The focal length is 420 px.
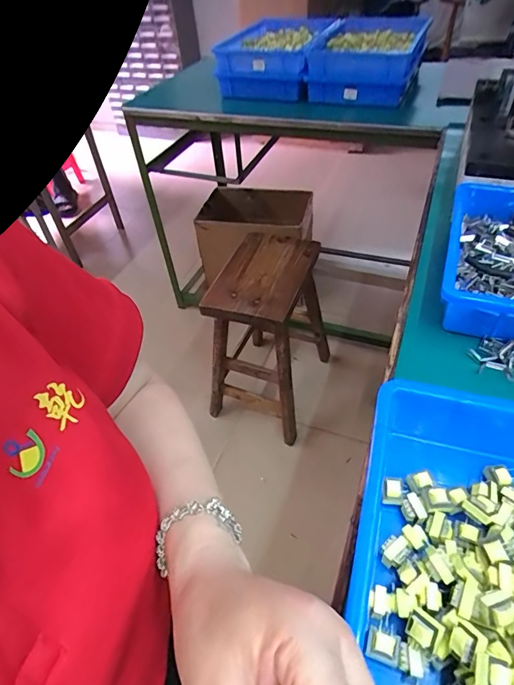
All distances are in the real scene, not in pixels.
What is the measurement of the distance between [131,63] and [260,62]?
1.670 m

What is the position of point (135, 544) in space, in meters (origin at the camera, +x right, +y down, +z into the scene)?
(-0.066, 0.111, 0.230)

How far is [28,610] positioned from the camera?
17.6 cm

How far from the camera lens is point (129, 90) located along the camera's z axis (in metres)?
2.423

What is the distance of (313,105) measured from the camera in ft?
3.281

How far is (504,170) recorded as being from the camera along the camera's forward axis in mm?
537

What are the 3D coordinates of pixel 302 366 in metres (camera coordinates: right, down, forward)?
(0.151, 0.079, 1.403)

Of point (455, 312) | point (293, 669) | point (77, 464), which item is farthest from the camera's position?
point (455, 312)

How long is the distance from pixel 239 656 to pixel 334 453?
105.5cm

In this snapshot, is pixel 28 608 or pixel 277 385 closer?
pixel 28 608

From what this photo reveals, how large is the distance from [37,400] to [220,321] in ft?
2.573

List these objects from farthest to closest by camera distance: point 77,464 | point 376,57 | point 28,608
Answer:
point 376,57 → point 77,464 → point 28,608

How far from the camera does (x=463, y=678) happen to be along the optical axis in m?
0.246

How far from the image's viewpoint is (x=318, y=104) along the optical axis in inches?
39.53

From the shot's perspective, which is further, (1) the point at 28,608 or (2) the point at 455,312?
(2) the point at 455,312

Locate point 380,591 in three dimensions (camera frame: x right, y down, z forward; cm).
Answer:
(8.3, 16.9, 28.5)

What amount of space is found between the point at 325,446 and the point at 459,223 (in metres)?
0.812

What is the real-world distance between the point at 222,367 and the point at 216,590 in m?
0.963

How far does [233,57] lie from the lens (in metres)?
1.033

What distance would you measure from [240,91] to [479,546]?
106.8cm

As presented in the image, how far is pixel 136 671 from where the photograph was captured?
237 millimetres

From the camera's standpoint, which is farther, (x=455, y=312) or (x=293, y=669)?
(x=455, y=312)

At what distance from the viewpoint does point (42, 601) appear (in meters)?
0.181
